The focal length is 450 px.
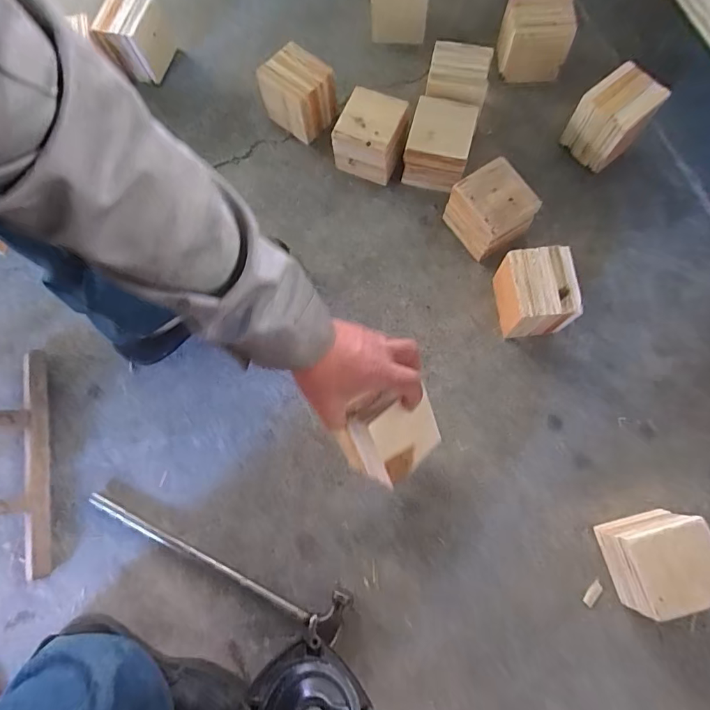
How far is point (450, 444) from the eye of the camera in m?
0.614

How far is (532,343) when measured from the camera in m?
0.645

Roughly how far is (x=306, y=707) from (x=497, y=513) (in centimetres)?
35.0

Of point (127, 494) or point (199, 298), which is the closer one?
point (199, 298)

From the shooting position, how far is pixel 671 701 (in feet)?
1.763

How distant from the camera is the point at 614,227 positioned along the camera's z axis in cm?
70.1

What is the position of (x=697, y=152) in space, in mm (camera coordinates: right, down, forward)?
(582, -344, 758)

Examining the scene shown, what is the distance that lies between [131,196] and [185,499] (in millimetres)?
455

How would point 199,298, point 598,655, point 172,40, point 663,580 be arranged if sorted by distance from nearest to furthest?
point 199,298
point 663,580
point 598,655
point 172,40

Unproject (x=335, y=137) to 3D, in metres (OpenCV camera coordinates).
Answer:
(-0.029, -0.331, 0.680)

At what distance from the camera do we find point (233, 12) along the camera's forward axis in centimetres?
84.1

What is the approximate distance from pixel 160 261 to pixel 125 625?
50.7cm

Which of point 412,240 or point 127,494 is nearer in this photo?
point 127,494

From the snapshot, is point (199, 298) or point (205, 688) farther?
point (205, 688)

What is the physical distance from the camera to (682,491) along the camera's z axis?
1.919 feet

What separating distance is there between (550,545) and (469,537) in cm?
10.4

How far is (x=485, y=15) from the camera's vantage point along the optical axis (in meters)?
1.099

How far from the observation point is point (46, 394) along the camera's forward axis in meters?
0.645

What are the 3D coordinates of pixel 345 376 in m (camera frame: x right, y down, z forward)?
(-0.009, 0.022, 0.443)

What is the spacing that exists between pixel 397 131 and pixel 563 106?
0.303 m

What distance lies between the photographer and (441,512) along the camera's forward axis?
23.32 inches

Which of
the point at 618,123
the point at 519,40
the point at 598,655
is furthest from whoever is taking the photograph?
the point at 519,40

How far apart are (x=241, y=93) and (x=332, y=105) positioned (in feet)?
0.628
